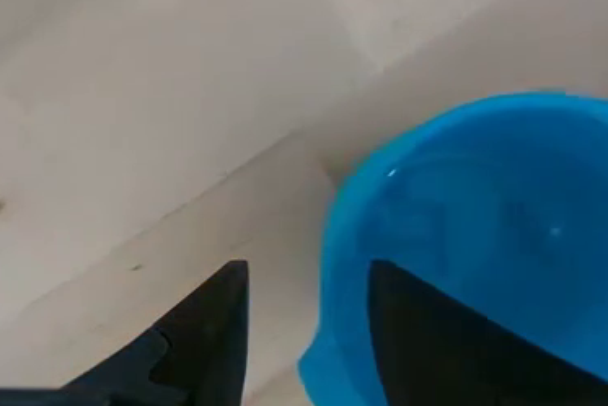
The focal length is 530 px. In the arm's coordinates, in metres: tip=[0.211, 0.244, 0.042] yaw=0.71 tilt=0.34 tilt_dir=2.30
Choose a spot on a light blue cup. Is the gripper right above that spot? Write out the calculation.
Light blue cup: pixel (572, 207)
Going straight down, the gripper lands at: (293, 253)
Gap right in the image ≈ 0.070 m
Gap up in the image ≈ 0.014 m
Image right, in the arm's axes = (cos(yaw), sin(yaw)) = (cos(0.71), sin(0.71)) = (0.758, 0.652)
Image up, in the arm's axes = (-sin(yaw), cos(yaw)) = (-0.652, 0.758)
Move = gap right · image right + gap up · image up = 0.070 · (0.758, 0.652) + 0.014 · (-0.652, 0.758) = (0.044, 0.056) m
New position = tip + move = (0.211, 0.244) + (0.044, 0.056) = (0.255, 0.300) m
Distance to move = √(0.044² + 0.056²) = 0.071 m
Lined up (within 0.02 m)? 0.071 ≥ 0.02, so no
